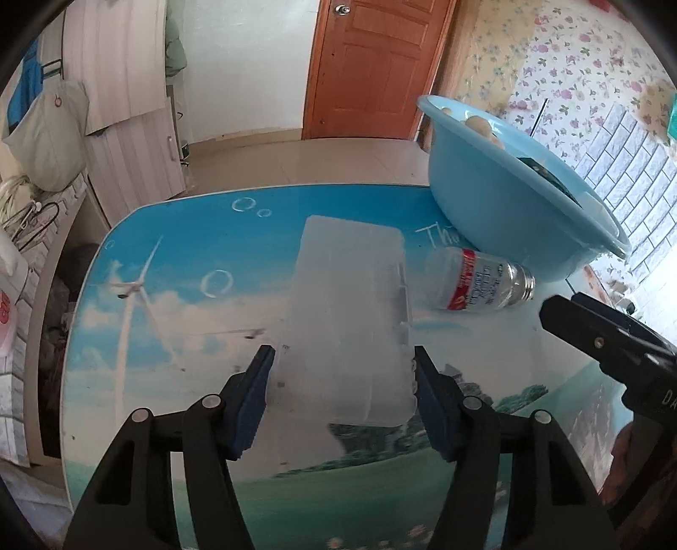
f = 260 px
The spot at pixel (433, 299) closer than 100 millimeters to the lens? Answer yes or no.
no
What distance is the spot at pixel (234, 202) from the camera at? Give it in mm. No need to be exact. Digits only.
194
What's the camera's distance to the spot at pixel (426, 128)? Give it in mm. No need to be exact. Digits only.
1534
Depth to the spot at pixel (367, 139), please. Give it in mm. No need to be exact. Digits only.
1555
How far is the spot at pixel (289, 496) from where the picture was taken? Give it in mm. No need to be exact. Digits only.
83
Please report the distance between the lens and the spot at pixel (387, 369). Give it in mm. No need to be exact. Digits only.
114
